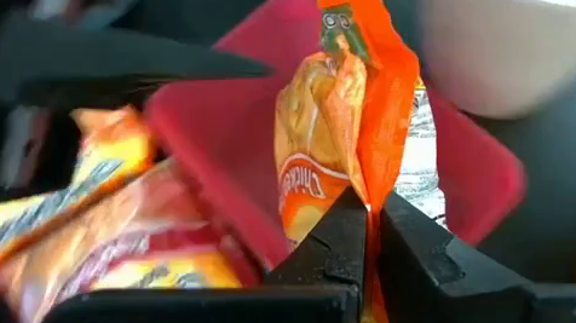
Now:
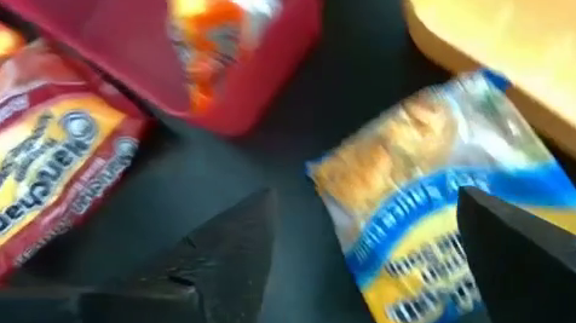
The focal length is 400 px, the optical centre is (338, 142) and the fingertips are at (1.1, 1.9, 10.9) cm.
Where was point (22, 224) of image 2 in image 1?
out of view
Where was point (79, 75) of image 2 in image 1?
[203, 217]
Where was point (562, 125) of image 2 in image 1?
out of view
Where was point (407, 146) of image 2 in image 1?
out of view
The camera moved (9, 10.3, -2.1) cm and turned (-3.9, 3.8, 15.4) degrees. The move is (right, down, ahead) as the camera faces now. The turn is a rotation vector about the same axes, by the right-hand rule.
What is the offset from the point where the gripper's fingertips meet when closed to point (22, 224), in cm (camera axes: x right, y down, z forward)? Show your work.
Match in image 1: out of view, so can't triangulate
Estimated depth ≈ 24.4 cm
Right of the camera ≈ -19.6 cm
Down from the camera ≈ 5.1 cm
From the fingertips = (right, down, depth) - fingertips = (-19.6, 5.1, 24.4) - (1.1, 1.9, 10.9) = (-20.7, 3.2, 13.5) cm
Between the fingers? no
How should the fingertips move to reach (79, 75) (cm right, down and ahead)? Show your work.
Match in image 1: (203, 217)
Lens distortion: small
With the camera's turn undone = (203, 217) rotated by (3.9, -3.8, -15.4) degrees = (197, 228)
Disparity in y = 228 - 75 = 153 px
Pixels from centre = 228 - 142 = 86 px
Depth = (focal length × move down - pixels from centre × move ahead) / disparity = (400 × 10.3 - 86 × (-2.1)) / 153 = (4120 - (-180.6)) / 153 = 4300.6 / 153 = 28.1 cm
Right of the camera ≈ -18.5 cm
Down from the camera ≈ -4.8 cm
From the fingertips = (right, down, depth) - fingertips = (-18.5, -4.8, 28.1) - (1.1, 1.9, 10.9) = (-19.6, -6.7, 17.2) cm
Between the fingers? no
